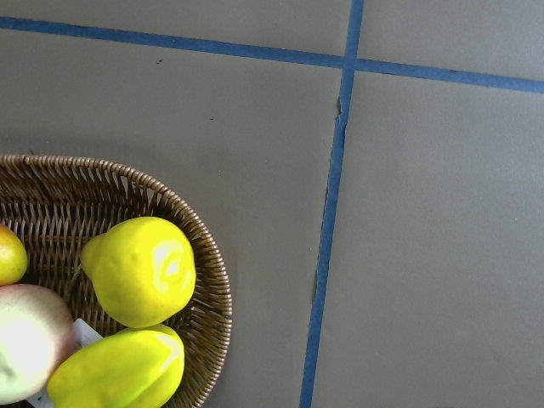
[request] Find the depth of the spot at (x=114, y=301).
[reply] approx. 26.0 cm
[request] Depth to the spot at (x=298, y=235), please.
[reply] approx. 33.6 cm
[request] Find how much deeper the spot at (x=33, y=229) is than the spot at (x=138, y=239) in this image.
[reply] approx. 6.1 cm
[request] I want to know how far the spot at (x=446, y=180) is from the spot at (x=329, y=113).
[reply] approx. 11.5 cm
[request] Estimate the camera's range to the spot at (x=329, y=113).
[reply] approx. 33.2 cm
[request] Find the real distance, not the image one, between the spot at (x=114, y=301) and the spot at (x=298, y=235).
[reply] approx. 15.2 cm
[request] Could you estimate how far the spot at (x=446, y=180) is from the camera?
[reply] approx. 33.5 cm
[request] please estimate depth for the spot at (x=191, y=55)
[reply] approx. 33.1 cm
